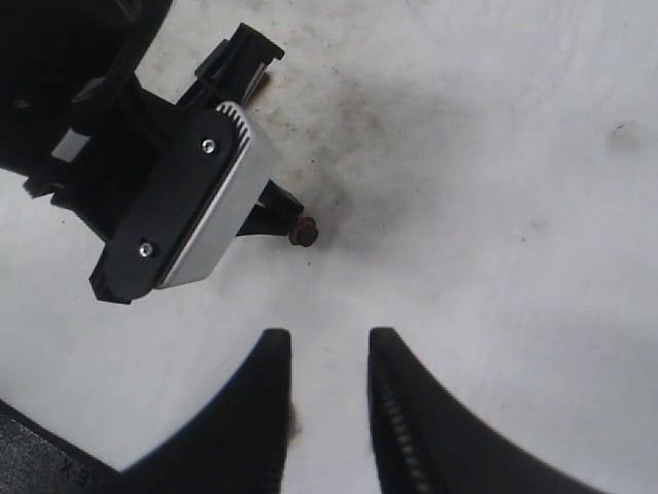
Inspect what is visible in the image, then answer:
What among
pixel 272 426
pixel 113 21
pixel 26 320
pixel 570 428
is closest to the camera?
pixel 272 426

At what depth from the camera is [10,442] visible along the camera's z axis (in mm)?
401

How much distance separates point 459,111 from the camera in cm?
30.7

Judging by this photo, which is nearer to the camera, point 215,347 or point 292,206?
point 292,206

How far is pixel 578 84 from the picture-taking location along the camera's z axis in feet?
0.930

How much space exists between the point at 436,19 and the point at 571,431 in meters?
0.250

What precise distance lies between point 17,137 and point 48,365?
0.296m

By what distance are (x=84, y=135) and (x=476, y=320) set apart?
0.714ft

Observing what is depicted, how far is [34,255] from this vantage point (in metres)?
0.423

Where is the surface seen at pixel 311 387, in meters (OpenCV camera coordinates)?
(-0.012, 0.103, 0.317)

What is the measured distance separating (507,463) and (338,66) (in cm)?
30.9

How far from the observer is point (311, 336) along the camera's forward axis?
32.2cm

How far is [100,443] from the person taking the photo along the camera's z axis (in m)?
0.372

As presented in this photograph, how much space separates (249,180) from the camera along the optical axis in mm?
181

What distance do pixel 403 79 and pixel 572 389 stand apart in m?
0.203

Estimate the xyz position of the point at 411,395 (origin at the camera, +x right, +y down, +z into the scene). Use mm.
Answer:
(14, 29, 85)

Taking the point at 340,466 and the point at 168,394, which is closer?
the point at 340,466

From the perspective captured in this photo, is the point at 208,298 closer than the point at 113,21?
No

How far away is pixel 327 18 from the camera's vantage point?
1.153 feet

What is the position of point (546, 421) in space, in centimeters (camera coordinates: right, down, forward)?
(11.3, 10.3, 26.6)

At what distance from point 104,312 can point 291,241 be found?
0.169 meters

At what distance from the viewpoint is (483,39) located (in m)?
0.307

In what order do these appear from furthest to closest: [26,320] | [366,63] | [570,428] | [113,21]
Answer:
1. [26,320]
2. [366,63]
3. [570,428]
4. [113,21]
